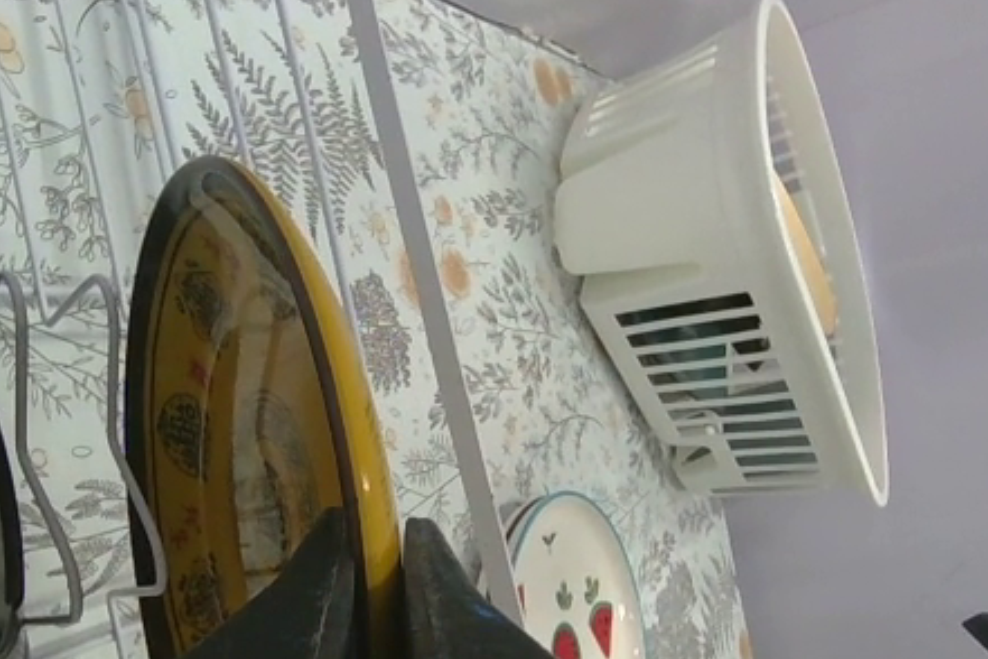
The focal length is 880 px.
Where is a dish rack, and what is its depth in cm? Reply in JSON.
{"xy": [693, 160], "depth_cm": 56.3}
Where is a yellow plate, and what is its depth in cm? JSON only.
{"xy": [256, 438], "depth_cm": 18.3}
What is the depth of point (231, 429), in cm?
19.2
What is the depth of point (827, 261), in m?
0.856
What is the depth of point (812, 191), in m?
0.834
